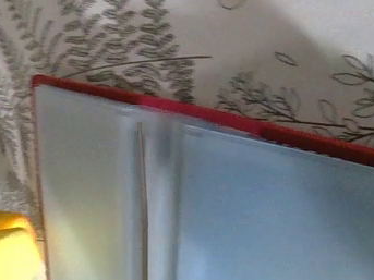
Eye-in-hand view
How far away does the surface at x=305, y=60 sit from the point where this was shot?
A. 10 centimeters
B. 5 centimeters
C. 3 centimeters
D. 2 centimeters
A.
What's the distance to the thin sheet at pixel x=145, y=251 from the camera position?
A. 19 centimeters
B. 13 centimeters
B.
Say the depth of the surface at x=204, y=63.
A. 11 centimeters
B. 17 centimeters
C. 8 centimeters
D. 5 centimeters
A.
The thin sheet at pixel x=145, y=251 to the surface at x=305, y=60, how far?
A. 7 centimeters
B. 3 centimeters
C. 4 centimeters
A.
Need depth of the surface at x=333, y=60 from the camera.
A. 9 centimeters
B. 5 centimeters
A.
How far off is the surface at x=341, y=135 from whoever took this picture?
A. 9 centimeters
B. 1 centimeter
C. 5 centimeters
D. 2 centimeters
A.
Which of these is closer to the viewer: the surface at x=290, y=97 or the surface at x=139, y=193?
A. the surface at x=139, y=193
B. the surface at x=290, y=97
B.
